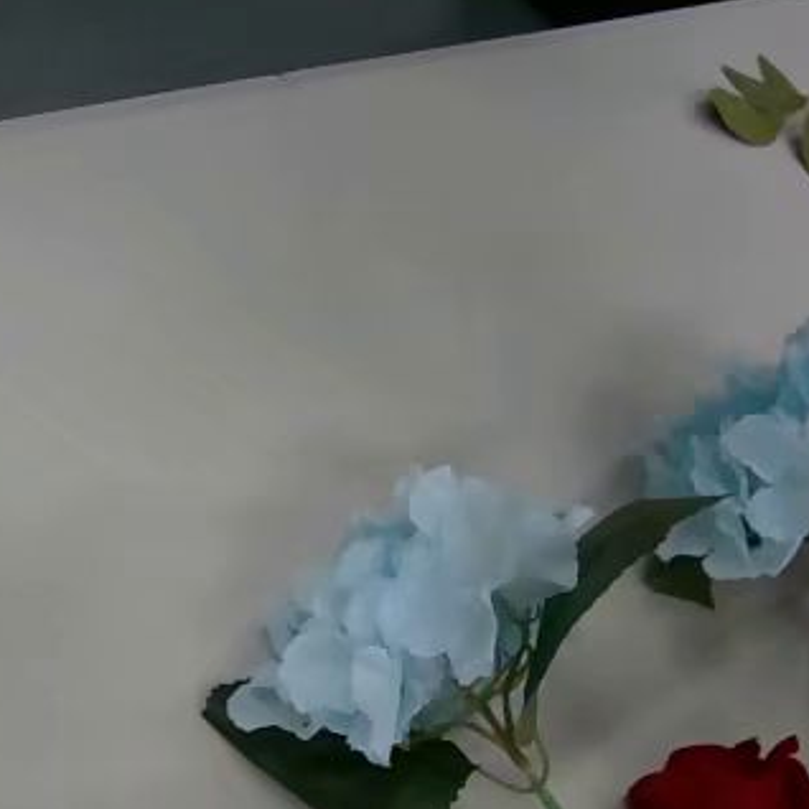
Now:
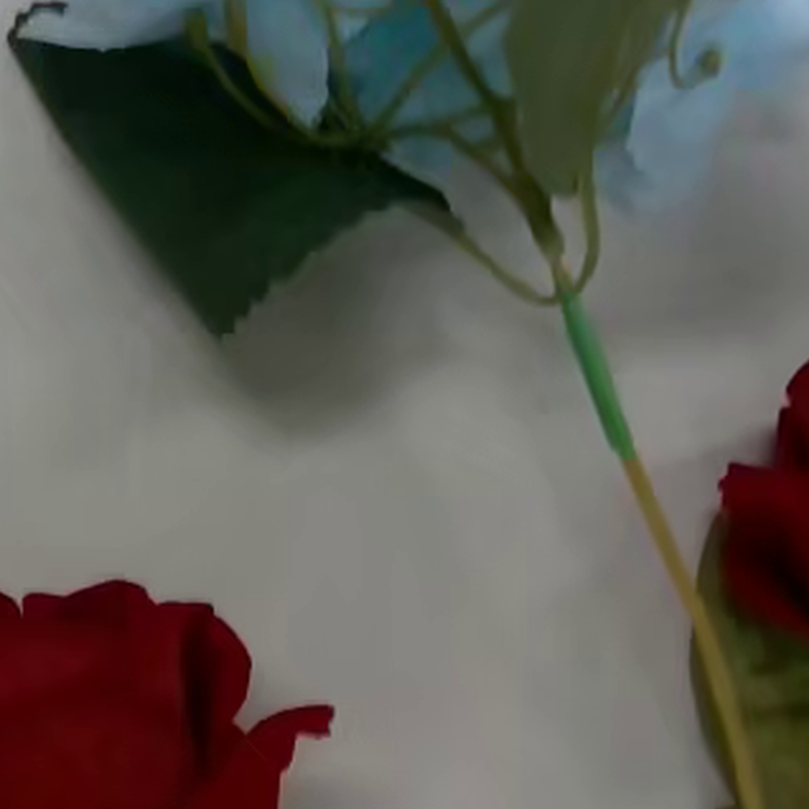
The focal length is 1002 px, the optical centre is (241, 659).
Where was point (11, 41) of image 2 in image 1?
[205, 715]
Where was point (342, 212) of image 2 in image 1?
[441, 790]
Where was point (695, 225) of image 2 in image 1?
[549, 700]
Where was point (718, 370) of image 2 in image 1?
[587, 775]
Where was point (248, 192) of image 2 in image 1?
[386, 786]
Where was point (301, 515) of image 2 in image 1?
out of view
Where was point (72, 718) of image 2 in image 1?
out of view
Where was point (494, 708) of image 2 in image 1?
out of view
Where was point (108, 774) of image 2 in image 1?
out of view
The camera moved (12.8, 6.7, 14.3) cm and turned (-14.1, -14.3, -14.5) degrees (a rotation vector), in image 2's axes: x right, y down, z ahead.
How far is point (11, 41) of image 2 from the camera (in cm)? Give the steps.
In image 1: (205, 715)
Lens distortion: too large to triangulate
Depth by eye ≈ 20.1 cm
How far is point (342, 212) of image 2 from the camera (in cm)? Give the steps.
In image 1: (441, 790)
Lens distortion: small
Corrected for the turn = (441, 790) rotated by (14.1, 14.3, 14.5) degrees = (705, 627)
Parallax in y = 627 − 212 = 415 px
Pixels from centre = 627 − 659 = -32 px
Depth = (focal length × move down − pixels from centre × move ahead) / parallax = (1002 × 6.7 − (-32) × 14.3) / 415 = (6713.4 − (-457.6)) / 415 = 7171 / 415 = 17.3 cm
